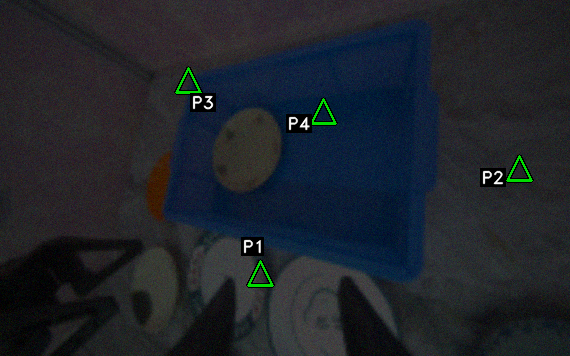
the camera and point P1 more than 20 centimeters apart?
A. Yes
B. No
A
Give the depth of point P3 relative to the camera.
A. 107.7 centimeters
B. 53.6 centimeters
B
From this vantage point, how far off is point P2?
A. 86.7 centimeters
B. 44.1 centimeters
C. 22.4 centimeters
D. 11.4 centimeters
C
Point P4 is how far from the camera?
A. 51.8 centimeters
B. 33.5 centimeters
B
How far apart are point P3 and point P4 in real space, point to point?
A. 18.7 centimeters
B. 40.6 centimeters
B
